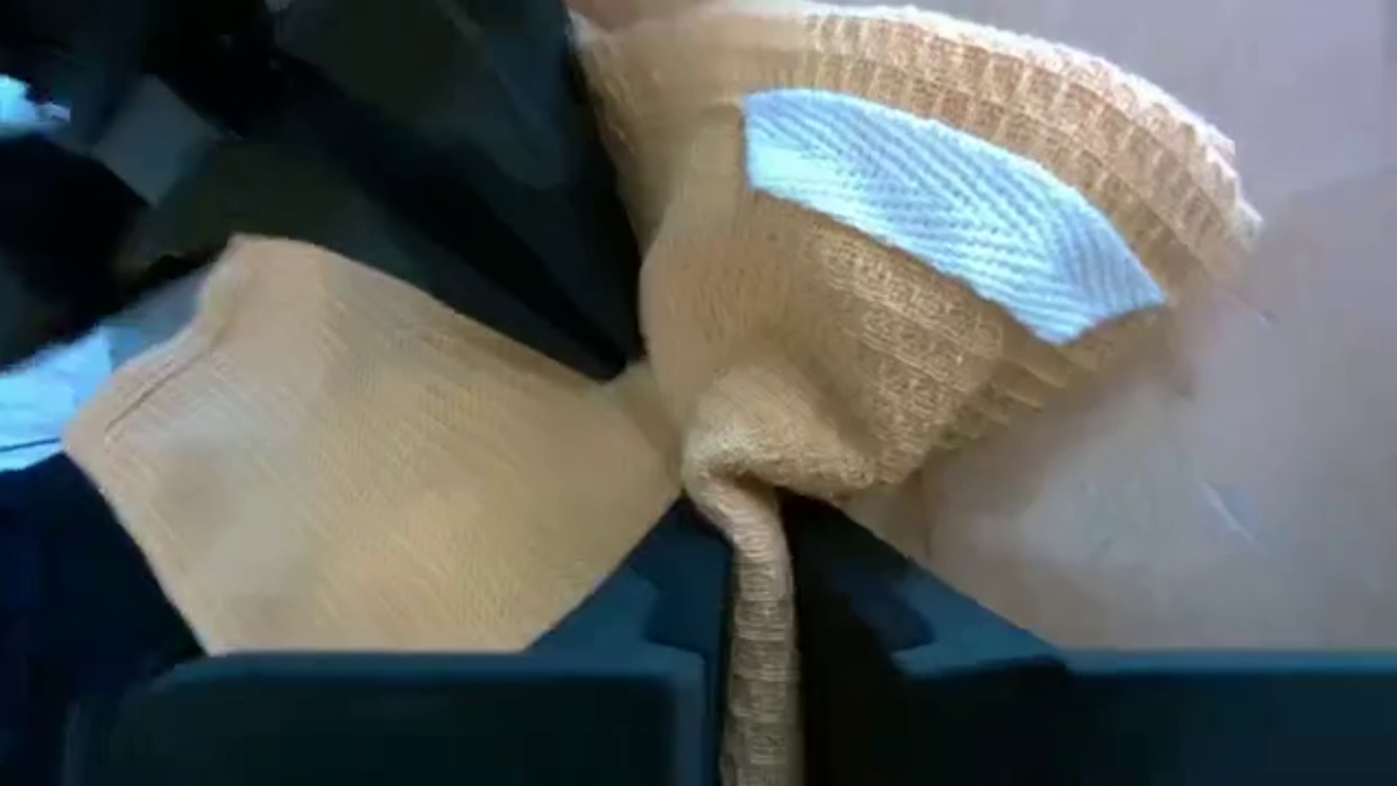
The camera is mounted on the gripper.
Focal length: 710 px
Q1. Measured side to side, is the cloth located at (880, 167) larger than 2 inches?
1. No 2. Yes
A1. 1

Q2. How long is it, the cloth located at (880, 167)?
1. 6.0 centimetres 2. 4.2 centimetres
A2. 1

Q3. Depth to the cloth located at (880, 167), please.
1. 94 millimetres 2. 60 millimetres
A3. 1

